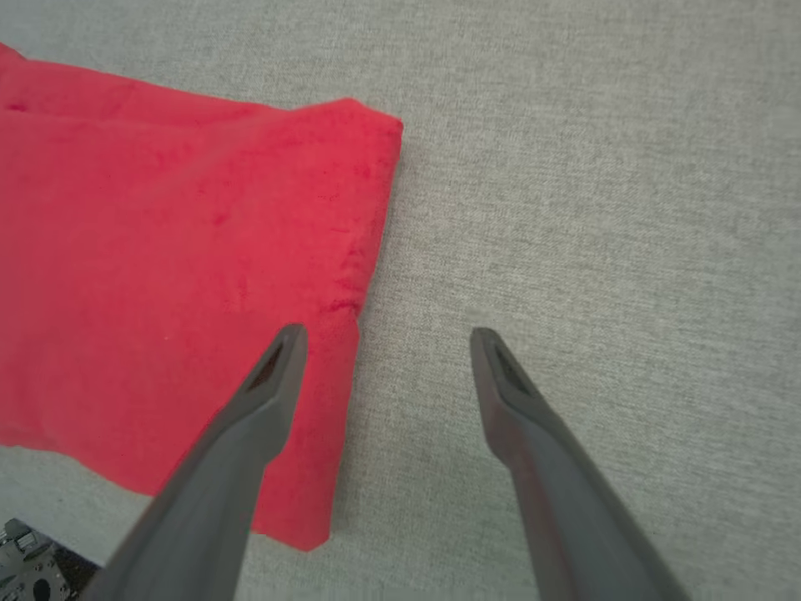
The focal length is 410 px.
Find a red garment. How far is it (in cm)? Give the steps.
Position in the image: (156, 222)
Edges: (100, 473), (171, 90)
Size in the image = √((171 - 100)² + (473 - 90)²) = 390 px
True size ≈ 16.1 cm
Distance = focal length · true size / size in the image = 410 · 16.1 / 390 = 16.9 cm
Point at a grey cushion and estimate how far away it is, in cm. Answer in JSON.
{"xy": [649, 215], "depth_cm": 14.2}
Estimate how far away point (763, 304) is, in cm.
13.0
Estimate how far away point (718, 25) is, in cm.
14.9
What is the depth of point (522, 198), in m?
0.152
